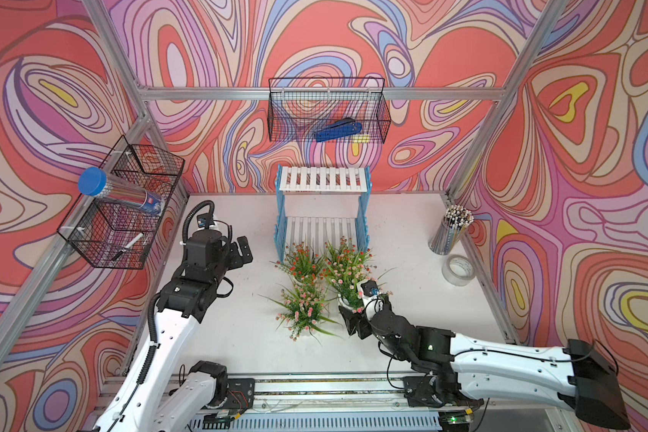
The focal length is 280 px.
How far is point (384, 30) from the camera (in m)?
0.806
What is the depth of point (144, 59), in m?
0.840
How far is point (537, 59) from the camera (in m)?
0.812
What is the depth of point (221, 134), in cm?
104.6
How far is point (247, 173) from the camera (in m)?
1.186
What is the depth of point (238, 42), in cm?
82.0
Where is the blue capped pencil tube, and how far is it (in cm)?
(114, 190), 66.3 cm
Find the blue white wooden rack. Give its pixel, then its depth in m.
(309, 212), 1.135 m
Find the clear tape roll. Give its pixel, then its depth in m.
(458, 269), 0.985 m
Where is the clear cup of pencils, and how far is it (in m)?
(456, 218), 0.900 m
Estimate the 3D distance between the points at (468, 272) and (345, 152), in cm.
62.4
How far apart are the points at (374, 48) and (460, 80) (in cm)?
30.7
